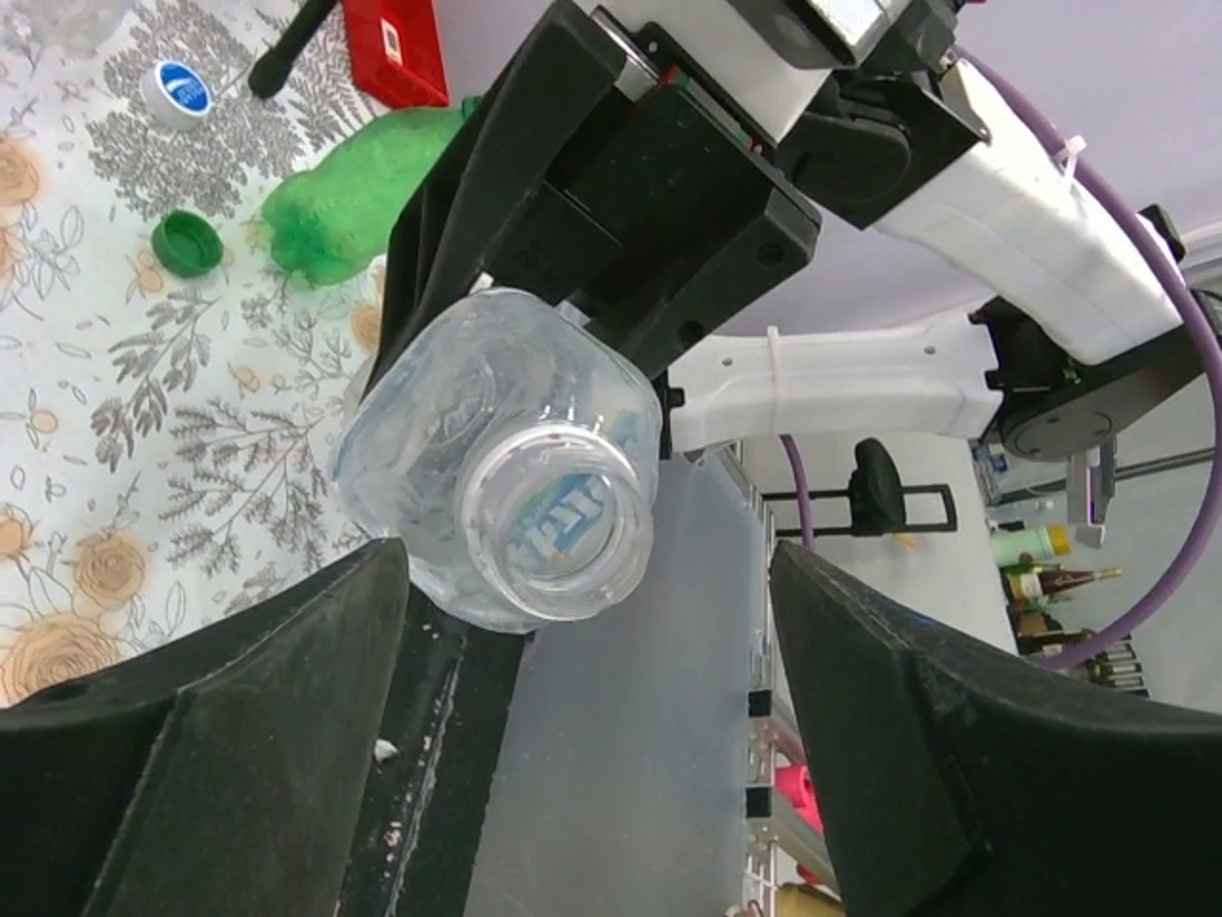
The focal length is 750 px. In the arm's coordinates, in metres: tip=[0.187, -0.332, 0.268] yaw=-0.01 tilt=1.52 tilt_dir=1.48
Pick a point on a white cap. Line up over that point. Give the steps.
White cap: at (176, 94)
Spot straight below the gripper: (5, 727)
Gap right in the image ≈ -0.059 m (measured parallel to the ground, though from here the point appears right of the landing spot)
Gap up in the image ≈ 0.292 m
Image right, in the arm's axes = (cos(yaw), sin(yaw)) = (cos(-0.01), sin(-0.01)) = (1.000, -0.010)
Image up, in the arm's axes = (-sin(yaw), cos(yaw)) = (0.010, 1.000)
Move = gap right × image right + gap up × image up = -0.059 × (1.000, -0.010) + 0.292 × (0.010, 1.000) = (-0.056, 0.293) m
Goal = tip + move = (0.187, -0.332) + (-0.056, 0.293) = (0.131, -0.039) m
Length of the move = √((-0.056)² + 0.293²) = 0.298 m
Lined up before the move (within 0.02 m)? 0.298 ≥ 0.02, so no
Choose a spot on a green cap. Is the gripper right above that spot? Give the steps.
Green cap: at (188, 247)
Spot straight below the gripper: (5, 727)
Gap right in the image ≈ -0.019 m (measured parallel to the ground, though from here the point appears right of the landing spot)
Gap up in the image ≈ 0.225 m
Image right, in the arm's axes = (cos(yaw), sin(yaw)) = (cos(-0.01), sin(-0.01)) = (1.000, -0.010)
Image up, in the arm's axes = (-sin(yaw), cos(yaw)) = (0.010, 1.000)
Move = gap right × image right + gap up × image up = -0.019 × (1.000, -0.010) + 0.225 × (0.010, 1.000) = (-0.017, 0.225) m
Goal = tip + move = (0.187, -0.332) + (-0.017, 0.225) = (0.170, -0.107) m
Length of the move = √((-0.017)² + 0.225²) = 0.226 m
Lined up (within 0.02 m)? 0.226 ≥ 0.02, so no
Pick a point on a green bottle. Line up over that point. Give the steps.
Green bottle: at (333, 214)
Spot straight below the gripper: (5, 727)
Gap right in the image ≈ 0.021 m
Gap up in the image ≈ 0.260 m
Image right, in the arm's axes = (cos(yaw), sin(yaw)) = (cos(-0.01), sin(-0.01)) = (1.000, -0.010)
Image up, in the arm's axes = (-sin(yaw), cos(yaw)) = (0.010, 1.000)
Move = gap right × image right + gap up × image up = 0.021 × (1.000, -0.010) + 0.260 × (0.010, 1.000) = (0.024, 0.260) m
Goal = tip + move = (0.187, -0.332) + (0.024, 0.260) = (0.211, -0.072) m
Length of the move = √(0.024² + 0.260²) = 0.261 m
Lined up before the move (within 0.02 m)? 0.261 ≥ 0.02, so no
